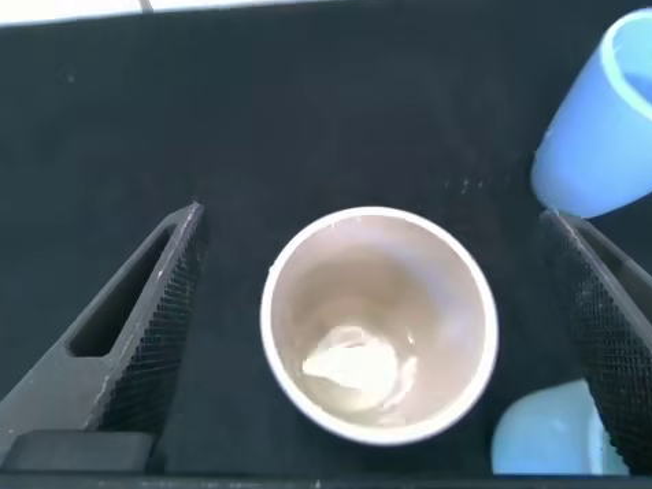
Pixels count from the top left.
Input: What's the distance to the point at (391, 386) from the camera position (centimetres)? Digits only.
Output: 21.8
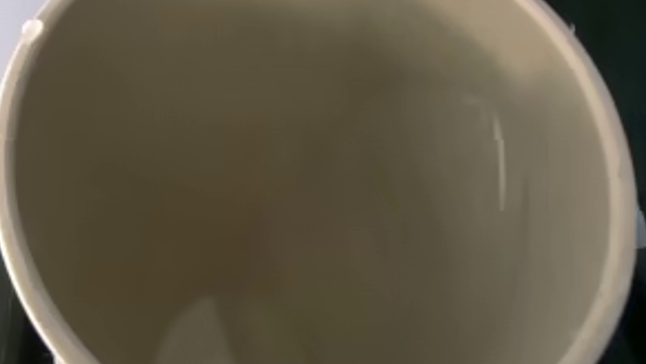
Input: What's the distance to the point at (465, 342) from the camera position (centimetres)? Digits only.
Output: 11.4
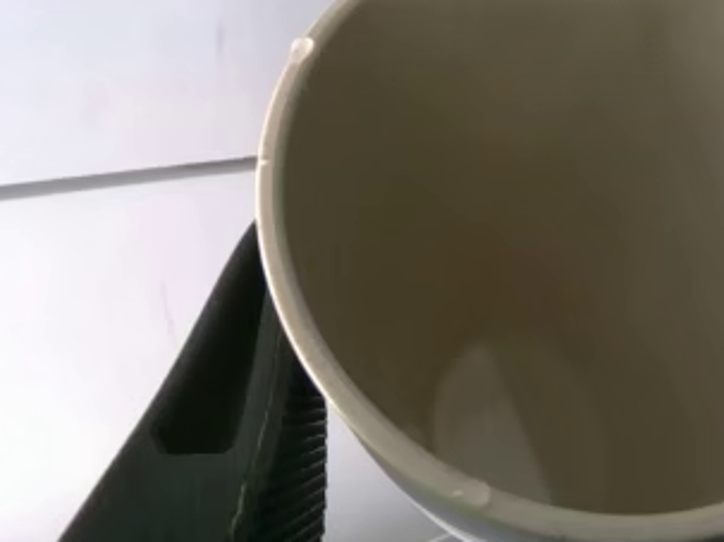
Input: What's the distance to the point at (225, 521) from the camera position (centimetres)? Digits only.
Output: 7.4
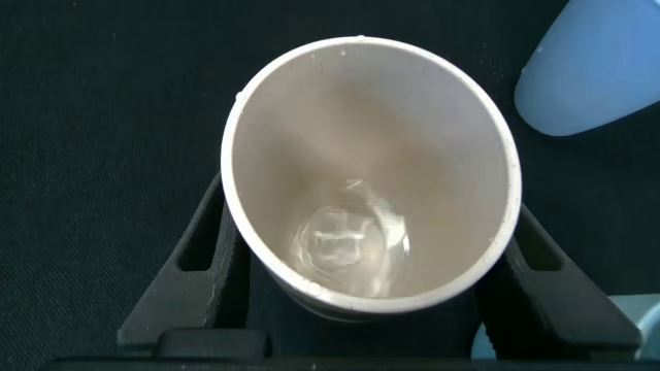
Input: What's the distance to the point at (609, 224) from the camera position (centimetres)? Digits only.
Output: 19.7
